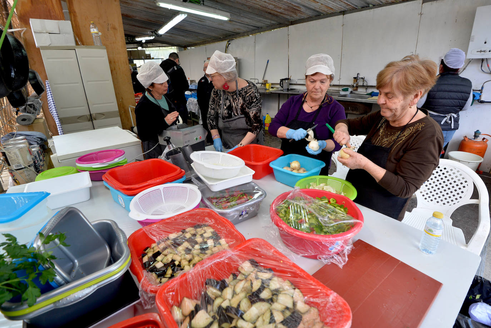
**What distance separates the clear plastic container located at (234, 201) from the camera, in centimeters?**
112.9

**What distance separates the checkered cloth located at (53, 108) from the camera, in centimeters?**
275.1

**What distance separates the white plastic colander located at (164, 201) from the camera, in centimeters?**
119.0

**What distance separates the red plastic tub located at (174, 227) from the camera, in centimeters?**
97.5

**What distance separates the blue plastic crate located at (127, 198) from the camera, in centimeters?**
116.5

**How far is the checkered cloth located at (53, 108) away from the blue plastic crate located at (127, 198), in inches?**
87.4

